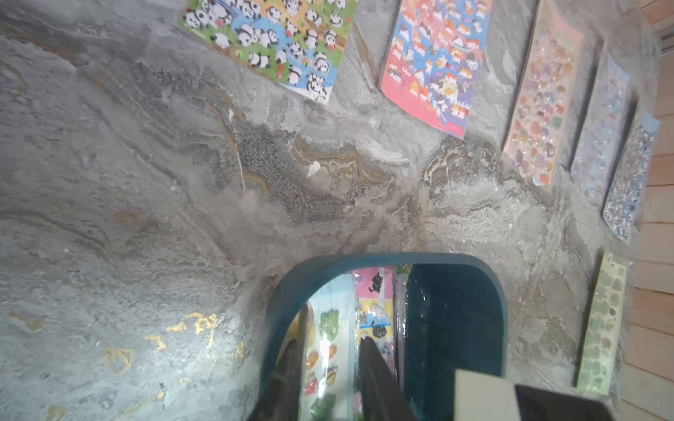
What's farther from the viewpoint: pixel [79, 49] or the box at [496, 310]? The box at [496, 310] is further.
